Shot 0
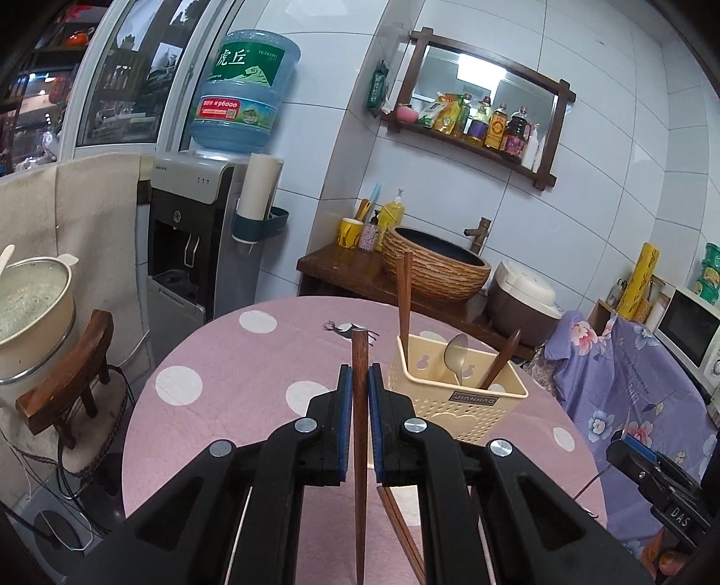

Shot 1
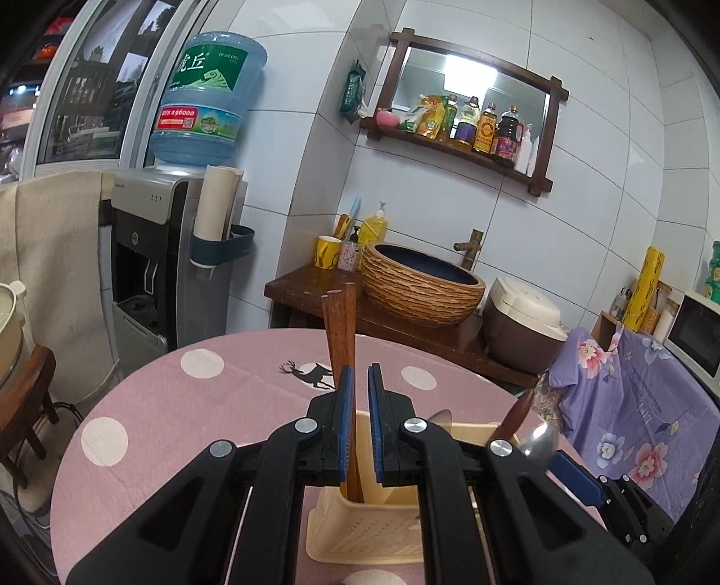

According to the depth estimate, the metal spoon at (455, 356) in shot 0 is 0.266 m from the camera.
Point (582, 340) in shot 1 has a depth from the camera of 0.621 m.
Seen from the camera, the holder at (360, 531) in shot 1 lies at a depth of 0.124 m.
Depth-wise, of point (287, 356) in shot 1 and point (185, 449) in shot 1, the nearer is point (185, 449) in shot 1.
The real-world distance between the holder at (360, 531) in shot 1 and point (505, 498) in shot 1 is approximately 0.126 m.
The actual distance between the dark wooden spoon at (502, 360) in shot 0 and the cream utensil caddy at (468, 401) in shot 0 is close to 0.084 m.
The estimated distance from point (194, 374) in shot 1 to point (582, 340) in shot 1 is 0.945 m.
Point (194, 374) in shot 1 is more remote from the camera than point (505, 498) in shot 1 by 0.291 m.
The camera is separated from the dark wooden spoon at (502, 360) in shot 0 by 0.279 m.
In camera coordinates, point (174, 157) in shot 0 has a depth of 0.559 m.
